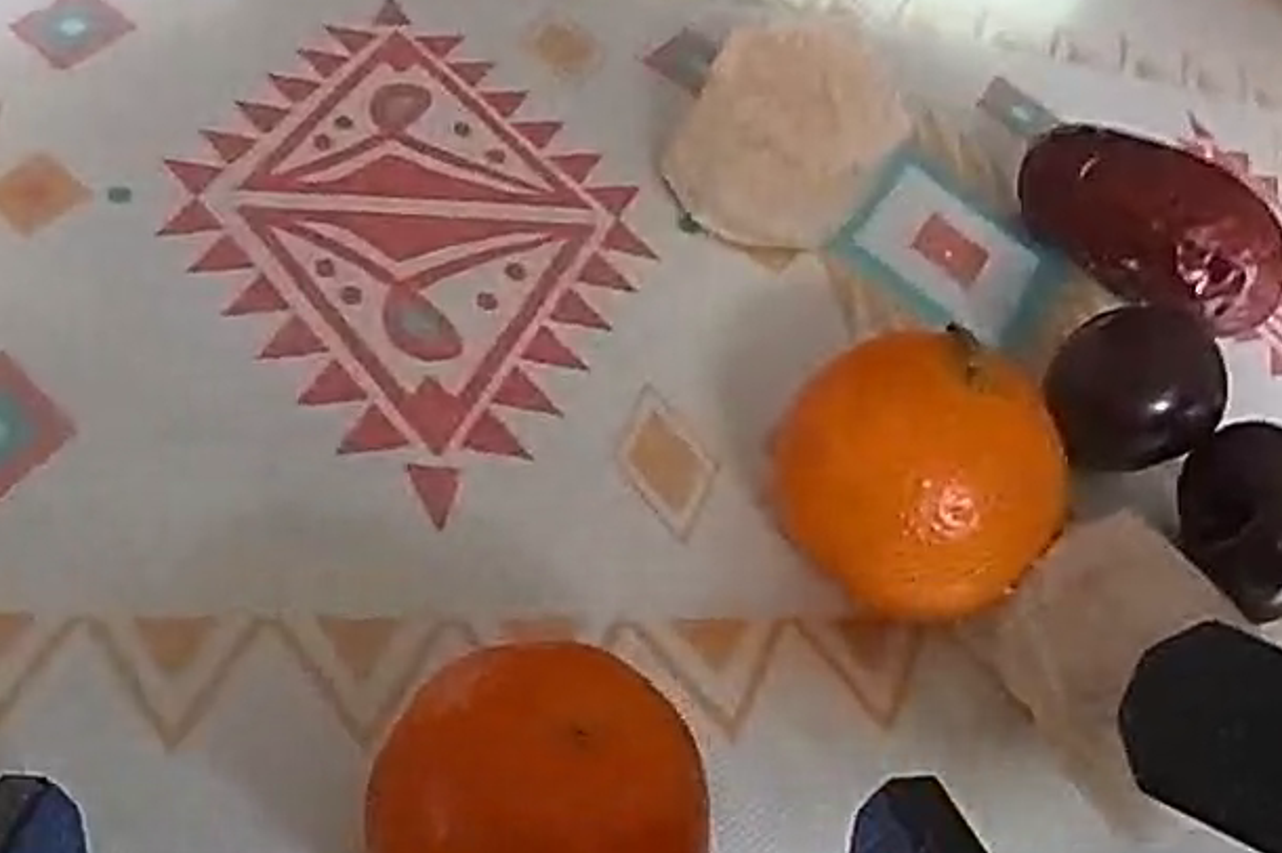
Question: Hey, how wide's the beige fruit chunk located at x=795, y=120? Report lengths in centimeters. Reply in plain English.
Answer: The physical width of the beige fruit chunk located at x=795, y=120 comes out to 3.1 centimeters.

Question: The beige fruit chunk located at x=795, y=120 and the orange located at x=539, y=784: which one is nearer to the camera? Reply in plain English.
Answer: Comparing the beige fruit chunk located at x=795, y=120 with the orange located at x=539, y=784, the nearer to the camera is the orange.

